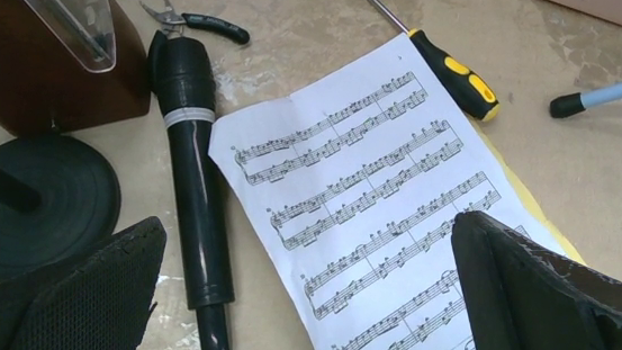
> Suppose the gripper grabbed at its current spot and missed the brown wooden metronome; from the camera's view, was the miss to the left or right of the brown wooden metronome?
right
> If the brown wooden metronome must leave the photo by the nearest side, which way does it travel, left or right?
left
